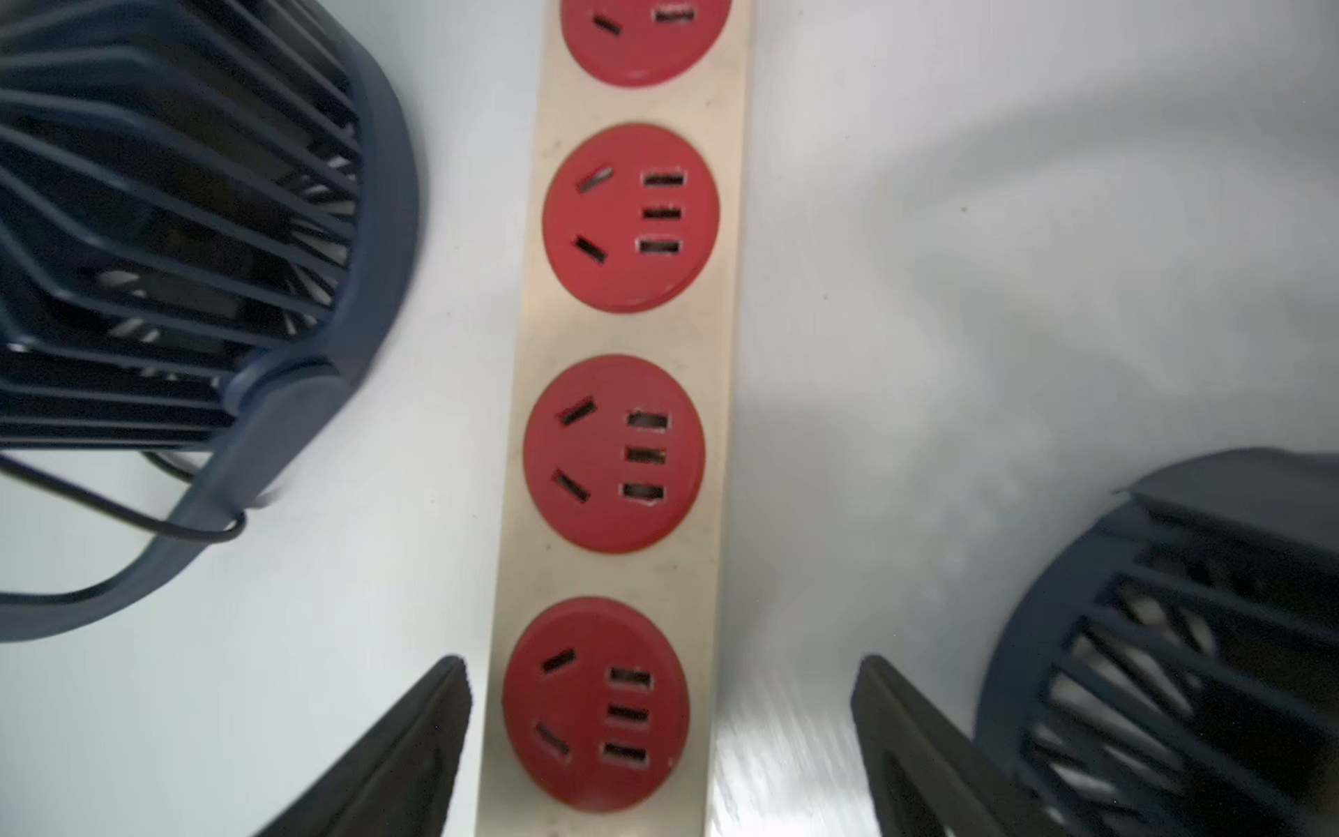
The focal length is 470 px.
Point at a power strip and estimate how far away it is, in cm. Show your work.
Location: (602, 672)
Opposite edges: (513, 410), (728, 426)
Size in the image = sqrt((728 - 513)**2 + (426 - 410)**2) = 216 px
Actual size ~ 4.6 cm
Distance from the camera = focal length * actual size / size in the image = 470 * 4.6 / 216 = 10.0 cm
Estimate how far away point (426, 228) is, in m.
0.140
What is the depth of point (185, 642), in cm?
14.2
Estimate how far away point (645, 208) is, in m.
0.098
